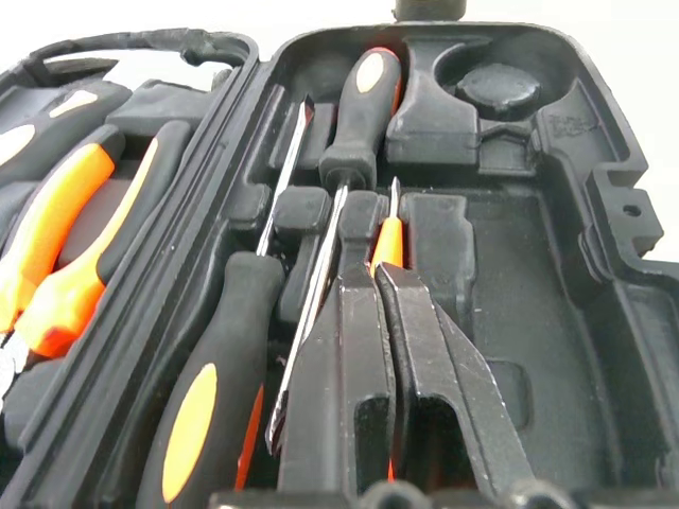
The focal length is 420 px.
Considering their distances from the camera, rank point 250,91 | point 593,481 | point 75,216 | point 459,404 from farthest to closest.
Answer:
point 250,91
point 75,216
point 593,481
point 459,404

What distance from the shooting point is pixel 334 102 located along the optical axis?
20.2 centimetres

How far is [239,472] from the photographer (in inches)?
3.76

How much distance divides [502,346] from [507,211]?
53 millimetres

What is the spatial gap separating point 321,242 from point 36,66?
0.205 meters

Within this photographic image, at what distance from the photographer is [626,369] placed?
105 millimetres

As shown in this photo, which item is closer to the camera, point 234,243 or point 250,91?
point 234,243

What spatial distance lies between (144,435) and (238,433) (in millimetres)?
23

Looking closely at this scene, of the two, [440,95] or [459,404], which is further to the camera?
[440,95]

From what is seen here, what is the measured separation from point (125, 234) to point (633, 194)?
0.159 metres

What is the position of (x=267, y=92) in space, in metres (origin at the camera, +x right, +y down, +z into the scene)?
(-0.032, -0.072, 0.186)

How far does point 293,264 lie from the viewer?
0.136m

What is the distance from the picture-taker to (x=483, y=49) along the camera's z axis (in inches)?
7.76

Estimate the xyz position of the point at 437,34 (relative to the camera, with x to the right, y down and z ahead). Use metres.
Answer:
(0.048, -0.107, 0.202)

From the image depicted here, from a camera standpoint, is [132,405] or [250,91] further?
[250,91]

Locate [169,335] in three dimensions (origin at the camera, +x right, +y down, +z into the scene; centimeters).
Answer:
(-4.6, 2.2, 11.3)

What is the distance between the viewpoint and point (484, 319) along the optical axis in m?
0.126

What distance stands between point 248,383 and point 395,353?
1.88 inches

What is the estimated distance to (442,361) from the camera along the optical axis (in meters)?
0.067

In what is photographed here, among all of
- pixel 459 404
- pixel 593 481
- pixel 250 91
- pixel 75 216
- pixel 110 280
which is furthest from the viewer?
pixel 250 91

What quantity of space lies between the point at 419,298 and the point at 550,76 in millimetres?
142

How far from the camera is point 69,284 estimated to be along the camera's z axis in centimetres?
12.1

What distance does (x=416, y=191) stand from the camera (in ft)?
0.536
